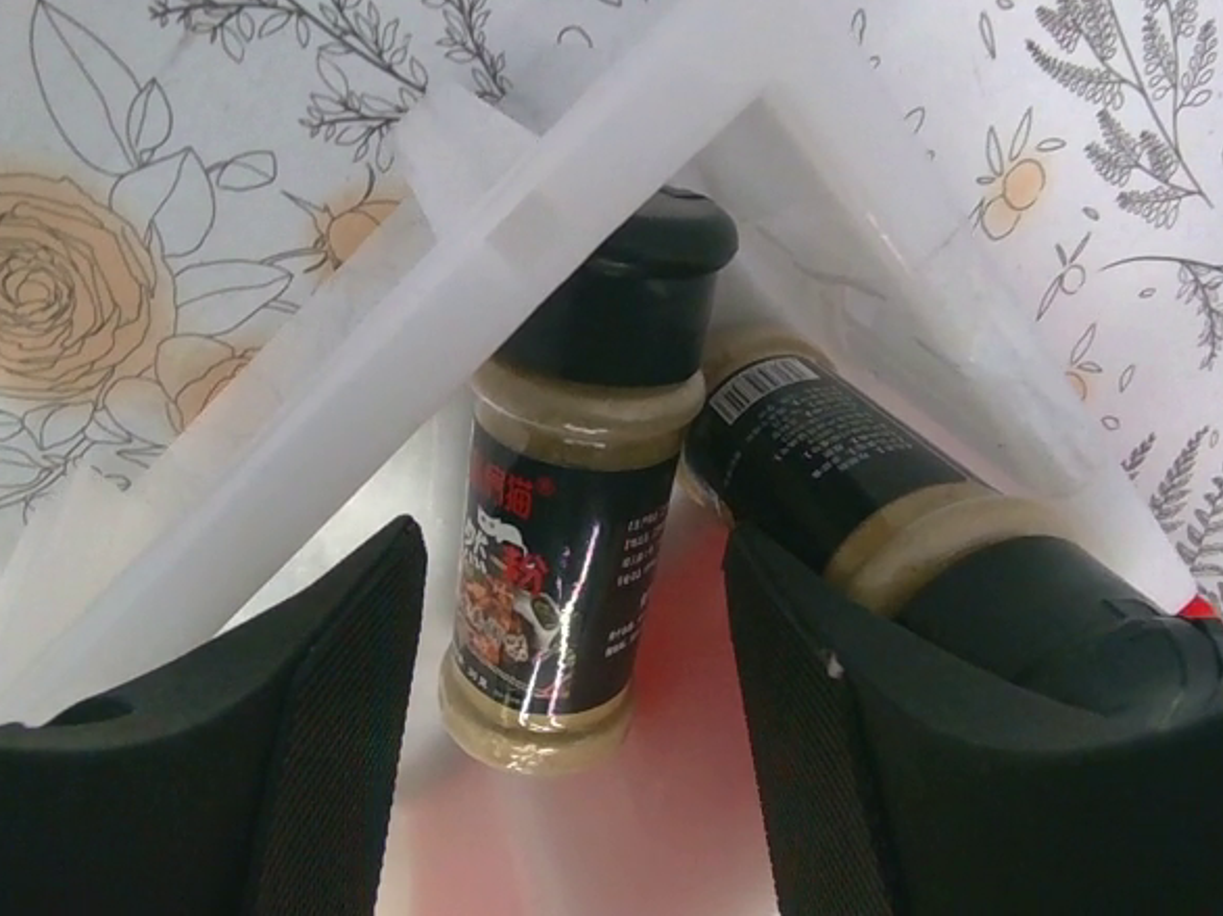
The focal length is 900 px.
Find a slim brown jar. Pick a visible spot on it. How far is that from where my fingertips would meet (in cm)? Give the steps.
Where the fingertips would meet: pixel (578, 538), depth: about 14.9 cm
Slim brown jar: pixel (589, 384), depth: about 12.9 cm
Ahead = object depth - fingertip depth = 12.9 - 14.9 = -2.0 cm
Right of the fingertips: about 0.2 cm
Down from the fingertips: about -2.4 cm
Straight-line distance = sqrt(ahead^2 + right^2 + down^2) = sqrt((-2.0)^2 + 0.2^2 + (-2.4)^2) = 3.1 cm
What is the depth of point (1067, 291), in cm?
20.5
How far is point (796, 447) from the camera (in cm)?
14.1
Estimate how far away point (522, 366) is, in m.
0.131
